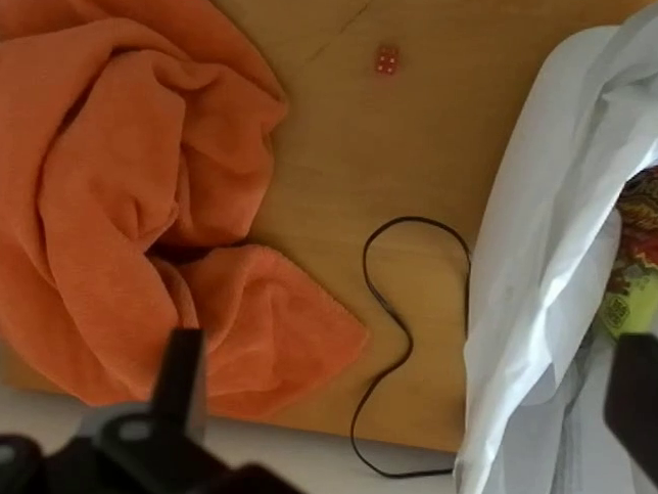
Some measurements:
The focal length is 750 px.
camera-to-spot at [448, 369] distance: 691 millimetres
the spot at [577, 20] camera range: 554 millimetres
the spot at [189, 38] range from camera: 556 millimetres
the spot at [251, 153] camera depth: 572 millimetres
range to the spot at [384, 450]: 745 millimetres
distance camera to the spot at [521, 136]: 489 millimetres
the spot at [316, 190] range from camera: 618 millimetres
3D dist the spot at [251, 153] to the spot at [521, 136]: 198 millimetres
